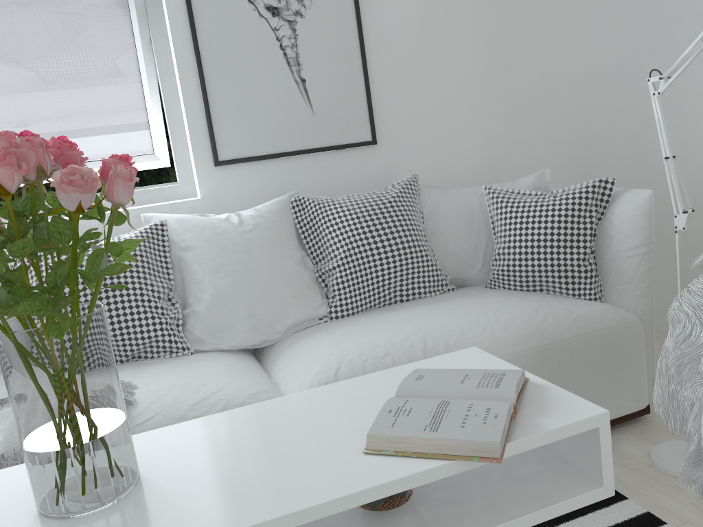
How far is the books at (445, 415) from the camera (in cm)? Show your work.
Endpoints: (364, 451), (524, 373)
True size ≈ 32.9 cm
Apparent size = √((524 - 364)² + (451 - 373)²) = 178 px
Focal length ≈ 610 px
Distance from the camera = focal length · true size / apparent size = 610 · 32.9 / 178 = 112.7 cm
